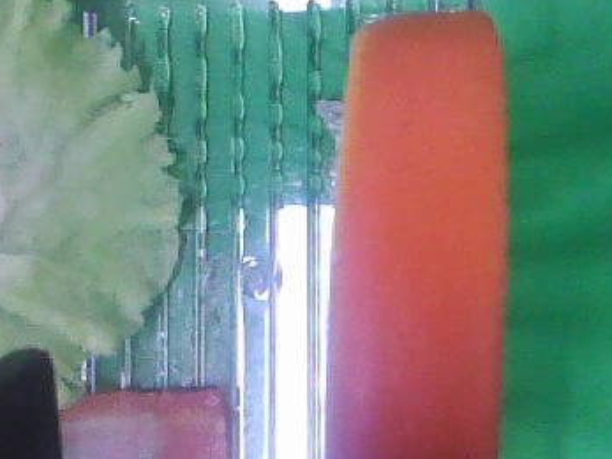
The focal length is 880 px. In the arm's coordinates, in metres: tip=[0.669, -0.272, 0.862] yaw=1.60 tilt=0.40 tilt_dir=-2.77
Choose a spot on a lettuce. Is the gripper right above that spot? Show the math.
Lettuce: at (2, 188)
Going straight down, the gripper lands at: (395, 420)
Gap right in the image ≈ -0.106 m
Gap up in the image ≈ 0.032 m
Image right, in the arm's axes = (cos(yaw), sin(yaw)) = (cos(1.60), sin(1.60)) = (-0.029, 1.000)
Image up, in the arm's axes = (-sin(yaw), cos(yaw)) = (-1.000, -0.029)
Move = gap right × image right + gap up × image up = -0.106 × (-0.029, 1.000) + 0.032 × (-1.000, -0.029) = (-0.029, -0.107) m
New position = tip + move = (0.669, -0.272) + (-0.029, -0.107) = (0.640, -0.379) m
Length of the move = √((-0.029)² + (-0.107)²) = 0.111 m
Lined up (within 0.02 m)? 0.111 ≥ 0.02, so no
